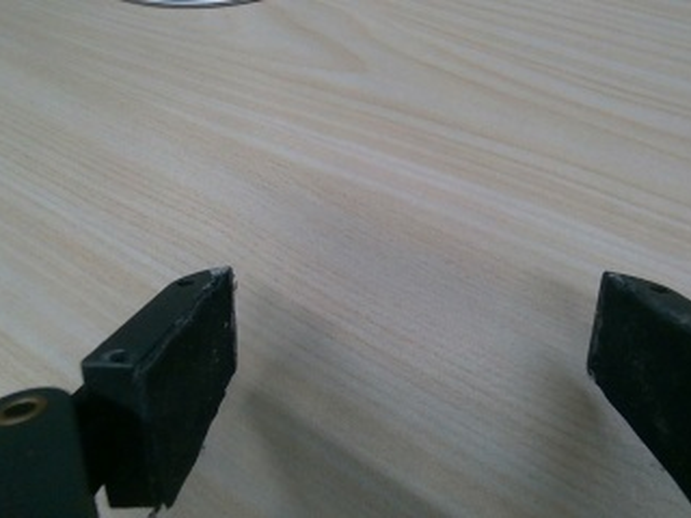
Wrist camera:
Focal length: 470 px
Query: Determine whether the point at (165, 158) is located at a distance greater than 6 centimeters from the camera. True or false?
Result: true
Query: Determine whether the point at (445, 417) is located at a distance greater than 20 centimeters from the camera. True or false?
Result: false
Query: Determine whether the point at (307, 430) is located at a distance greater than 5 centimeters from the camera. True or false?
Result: true
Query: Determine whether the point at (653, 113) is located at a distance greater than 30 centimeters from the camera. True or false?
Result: false
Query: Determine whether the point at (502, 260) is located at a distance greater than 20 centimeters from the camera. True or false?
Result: false
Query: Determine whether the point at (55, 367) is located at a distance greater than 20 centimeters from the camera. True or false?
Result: false
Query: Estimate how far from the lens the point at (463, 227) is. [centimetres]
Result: 13.2 centimeters
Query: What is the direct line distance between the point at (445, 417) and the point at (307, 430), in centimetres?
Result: 3.1 centimeters
